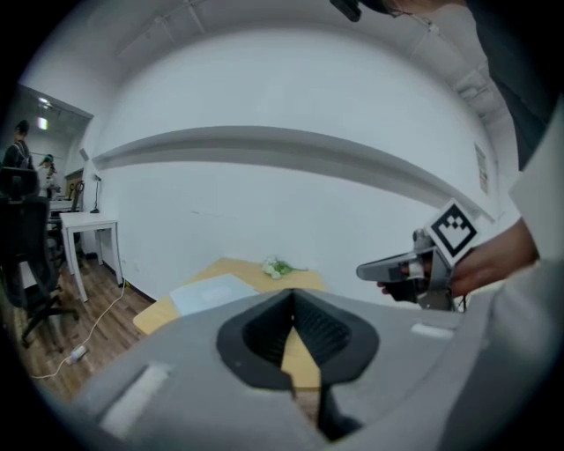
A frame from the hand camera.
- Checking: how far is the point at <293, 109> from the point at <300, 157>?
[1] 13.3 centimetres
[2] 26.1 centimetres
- [2]
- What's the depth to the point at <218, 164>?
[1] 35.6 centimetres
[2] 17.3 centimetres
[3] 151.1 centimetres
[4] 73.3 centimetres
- [4]
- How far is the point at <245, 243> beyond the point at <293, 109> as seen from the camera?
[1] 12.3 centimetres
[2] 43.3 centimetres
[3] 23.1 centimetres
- [3]
